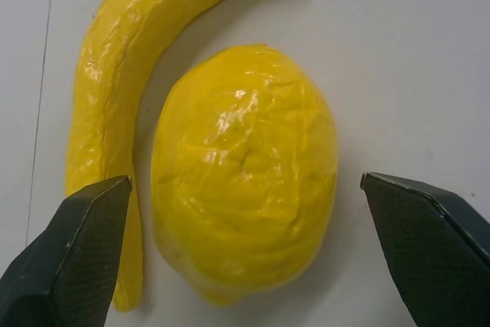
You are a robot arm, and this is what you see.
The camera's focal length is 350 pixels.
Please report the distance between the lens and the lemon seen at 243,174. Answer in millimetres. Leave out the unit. 76
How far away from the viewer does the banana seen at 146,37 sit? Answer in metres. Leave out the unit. 0.126
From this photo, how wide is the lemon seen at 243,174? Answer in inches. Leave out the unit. 1.8
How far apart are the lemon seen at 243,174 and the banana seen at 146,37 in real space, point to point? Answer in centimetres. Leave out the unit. 7.5
